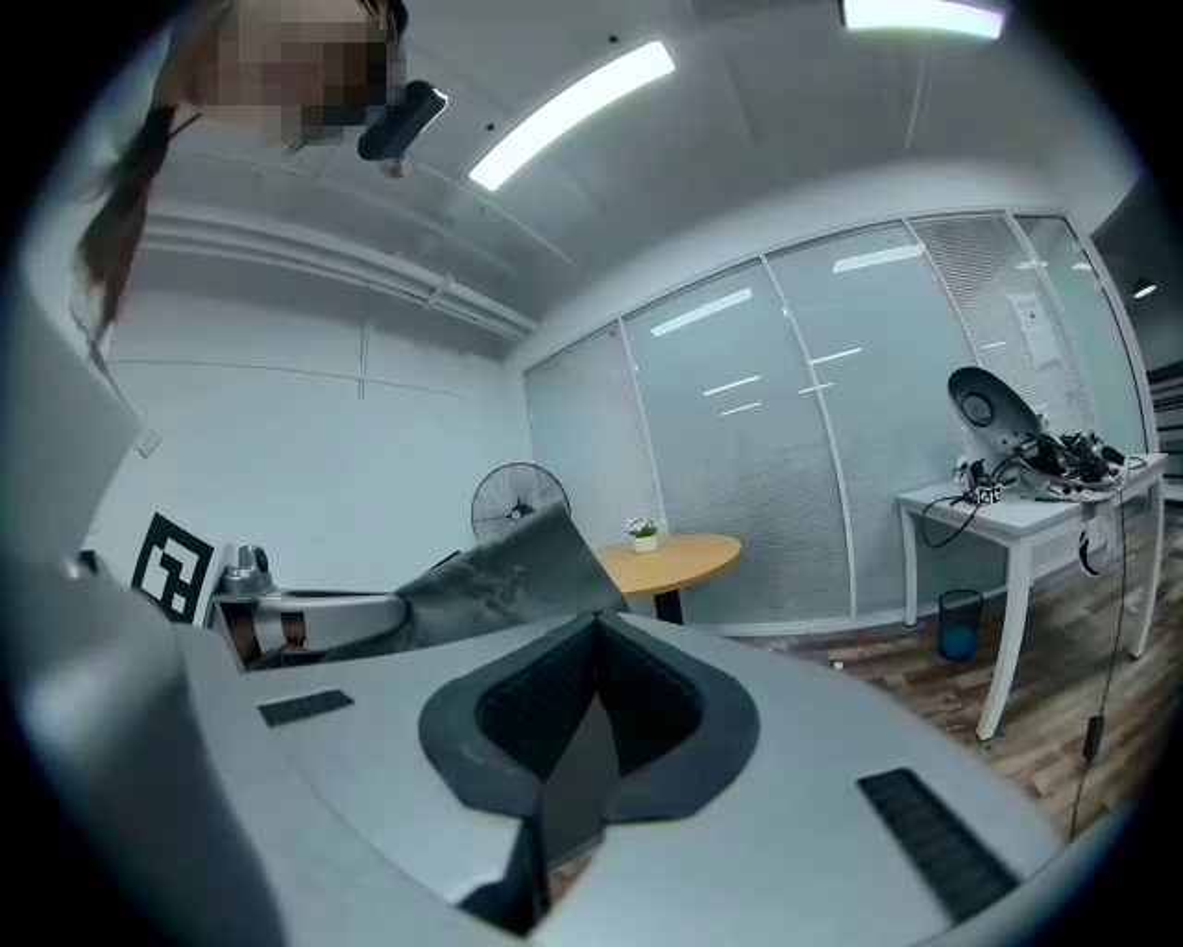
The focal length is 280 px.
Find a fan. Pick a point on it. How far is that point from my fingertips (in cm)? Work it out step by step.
Where the fingertips would meet: at (578, 605), depth ≈ 10.7 cm
Fan: at (514, 491), depth ≈ 210.7 cm
Ahead = object depth - fingertip depth = 210.7 - 10.7 = 200.0 cm
Right of the fingertips ≈ -62.4 cm
Down from the fingertips ≈ 7.4 cm
Total distance = sqrt(ahead^2 + right^2 + down^2) = sqrt(200.0^2 + (-62.4)^2 + 7.4^2) = 209.6 cm
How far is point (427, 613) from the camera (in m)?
0.179
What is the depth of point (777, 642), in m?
1.349
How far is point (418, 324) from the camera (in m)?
2.001
